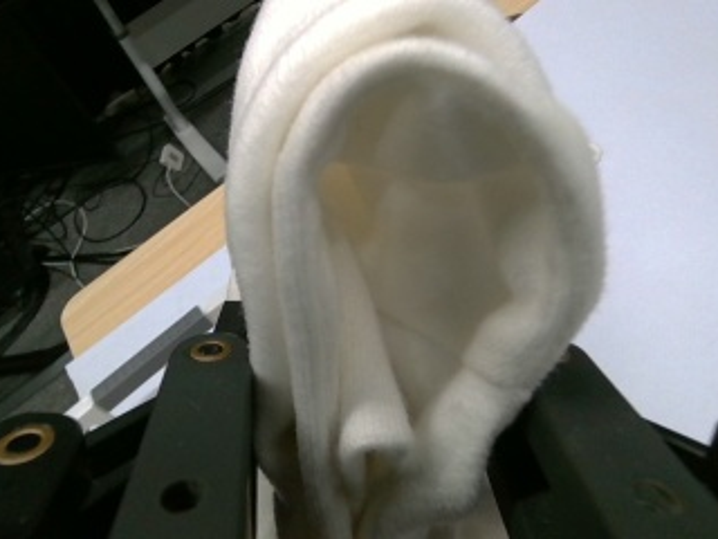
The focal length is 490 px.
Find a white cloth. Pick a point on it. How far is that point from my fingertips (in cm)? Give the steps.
Where the fingertips would meet: pixel (360, 297), depth ≈ 11.2 cm
White cloth: pixel (407, 342), depth ≈ 7.9 cm
Ahead = object depth - fingertip depth = 7.9 - 11.2 = -3.3 cm
Right of the fingertips ≈ 0.4 cm
Down from the fingertips ≈ 0.5 cm
Total distance = √(ahead² + right² + down²) = √((-3.3)² + 0.4² + 0.5²) = 3.4 cm
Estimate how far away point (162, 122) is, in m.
1.748
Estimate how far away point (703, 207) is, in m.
0.307
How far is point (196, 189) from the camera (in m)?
1.484
